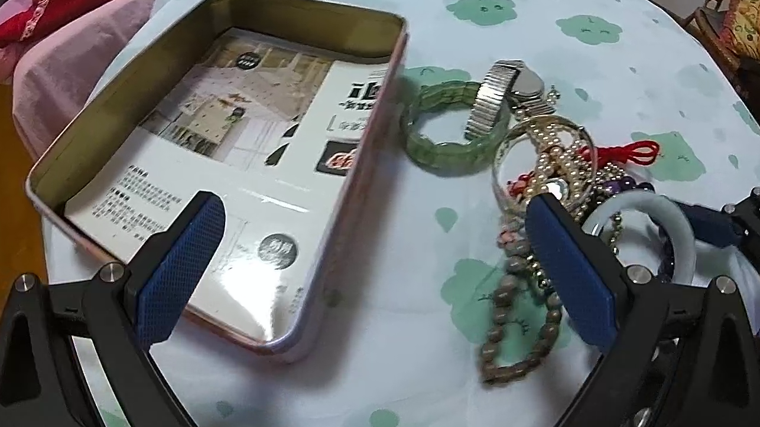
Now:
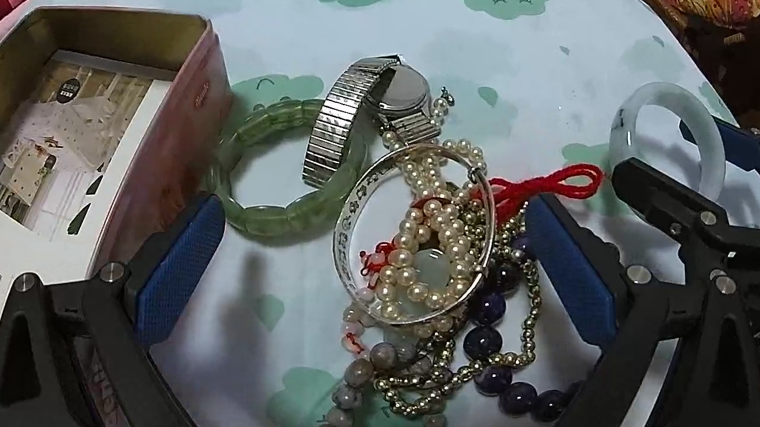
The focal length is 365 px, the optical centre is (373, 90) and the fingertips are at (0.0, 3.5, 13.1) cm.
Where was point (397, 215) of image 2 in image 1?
[528, 162]
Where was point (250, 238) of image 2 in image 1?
[428, 170]
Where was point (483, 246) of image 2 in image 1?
[587, 180]
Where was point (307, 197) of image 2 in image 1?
[478, 140]
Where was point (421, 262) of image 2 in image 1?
[550, 186]
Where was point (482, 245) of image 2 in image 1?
[586, 180]
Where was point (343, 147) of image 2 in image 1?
[496, 114]
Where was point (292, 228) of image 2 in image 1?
[465, 162]
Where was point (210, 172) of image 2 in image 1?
[404, 123]
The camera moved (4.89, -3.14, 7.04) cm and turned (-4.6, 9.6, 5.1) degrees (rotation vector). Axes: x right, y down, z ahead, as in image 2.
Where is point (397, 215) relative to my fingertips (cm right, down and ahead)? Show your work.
In image 1: (528, 162)
Lens distortion: small
With the camera's turn undone = (528, 162) rotated by (4.6, -9.6, -5.1) degrees = (463, 118)
Parallax in y = 118 - 215 = -97 px
Pixels from centre = 118 - 90 = 28 px
Depth = (focal length · move down - pixels from centre · move ahead) / parallax = (365 · (-3.14) - 28 · 7.04) / (-97) = (-1146.1 - 197.12) / (-97) = -1343.22 / (-97) = 13.8 cm
Right of the camera ≈ 0.9 cm
Down from the camera ≈ 5.0 cm
Offset = (right, down, depth) - fingertips = (0.9, 5.0, 13.8) - (0.0, 3.5, 13.1) = (0.9, 1.5, 0.7) cm
Between the fingers? maybe
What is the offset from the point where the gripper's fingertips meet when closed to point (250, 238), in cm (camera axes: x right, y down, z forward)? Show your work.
In image 1: (428, 170)
Lens distortion: too large to triangulate
Depth ≈ 12.9 cm
Right of the camera ≈ -4.8 cm
Down from the camera ≈ 5.8 cm
Offset = (right, down, depth) - fingertips = (-4.8, 5.8, 12.9) - (0.0, 3.5, 13.1) = (-4.8, 2.3, -0.2) cm
Between the fingers? no
